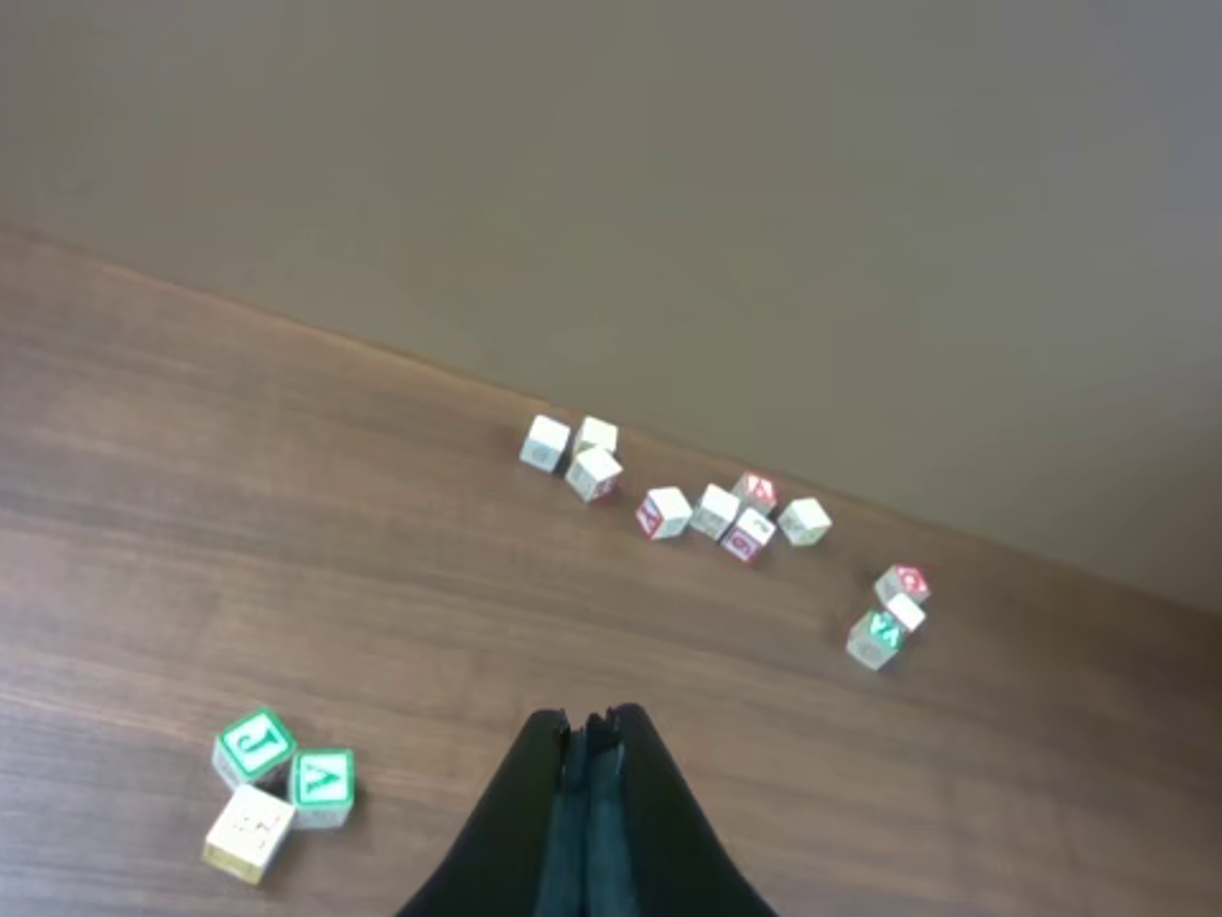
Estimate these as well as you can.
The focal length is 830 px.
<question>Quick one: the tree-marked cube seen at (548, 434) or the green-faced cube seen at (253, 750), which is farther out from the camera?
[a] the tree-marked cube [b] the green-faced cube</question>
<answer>[a]</answer>
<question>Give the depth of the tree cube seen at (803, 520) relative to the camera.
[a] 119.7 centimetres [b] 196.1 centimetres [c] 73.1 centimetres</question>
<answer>[c]</answer>
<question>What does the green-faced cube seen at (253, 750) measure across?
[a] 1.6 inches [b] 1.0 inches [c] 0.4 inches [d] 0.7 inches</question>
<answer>[a]</answer>
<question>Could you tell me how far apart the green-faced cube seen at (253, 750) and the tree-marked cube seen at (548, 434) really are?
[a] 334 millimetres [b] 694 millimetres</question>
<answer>[a]</answer>
